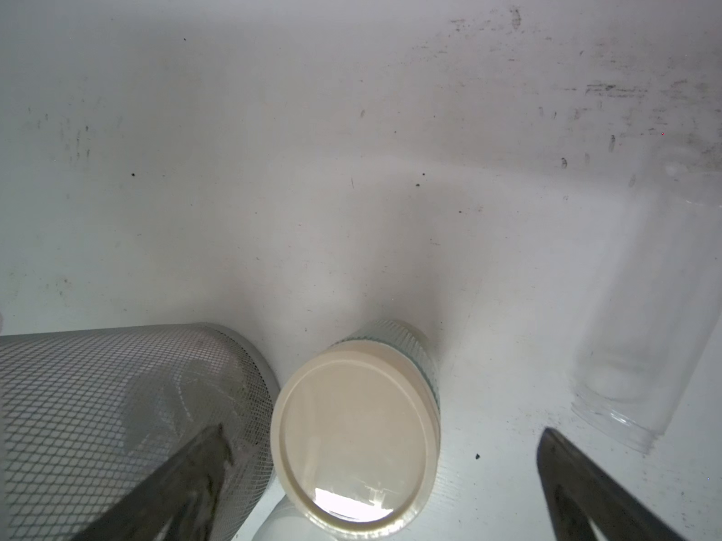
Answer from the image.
Input: Align with the tan-lidded jar located at [356, 439]: left or right?
Output: left
Input: How far should I advance the hand so its fingertips are level with the tan-lidded jar located at [356, 439] in cm?
Output: 3.0
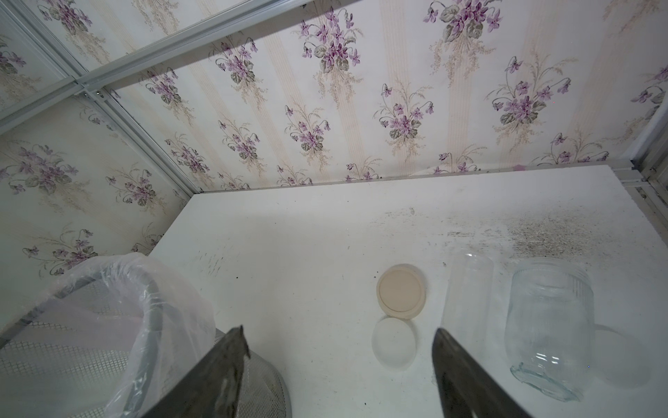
Input: Align with the white lid located at [394, 344]: left or right?
Output: right
Input: How far should I advance the hand so its fingertips are level with the tan lid located at [401, 291] in cm?
Output: 23.9
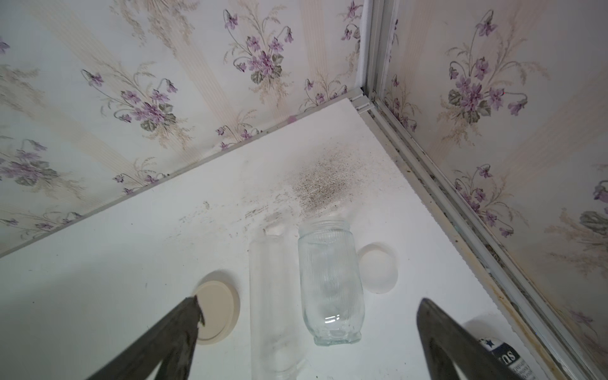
Input: Align with the tan lid located at [219, 306]: left or right?
Output: left
Input: How far should I advance the hand so its fingertips are level with the white lid located at [378, 268] in cm?
Output: 17.6
